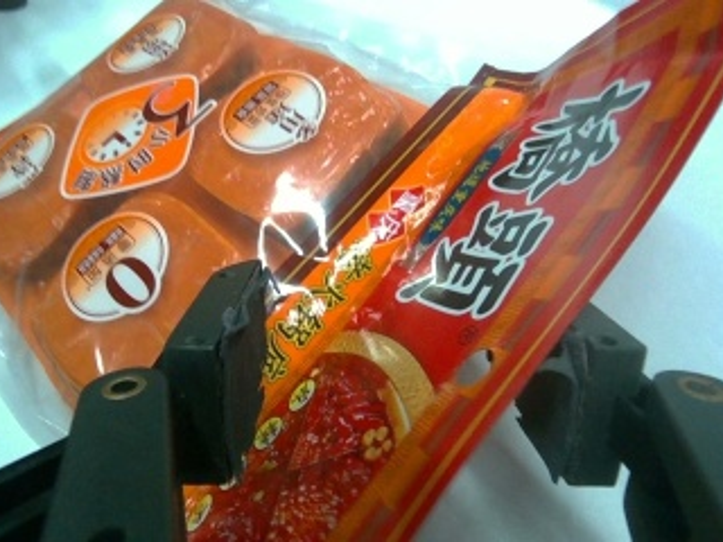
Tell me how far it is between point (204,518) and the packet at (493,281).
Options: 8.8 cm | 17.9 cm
8.8 cm
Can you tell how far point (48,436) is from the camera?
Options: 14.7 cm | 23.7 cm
14.7 cm
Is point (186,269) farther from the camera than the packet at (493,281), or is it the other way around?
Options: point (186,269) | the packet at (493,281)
point (186,269)
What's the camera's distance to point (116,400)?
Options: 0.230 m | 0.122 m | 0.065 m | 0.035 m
0.065 m
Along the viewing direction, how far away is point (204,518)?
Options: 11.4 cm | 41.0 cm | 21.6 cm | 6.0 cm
11.4 cm
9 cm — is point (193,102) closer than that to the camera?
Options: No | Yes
No
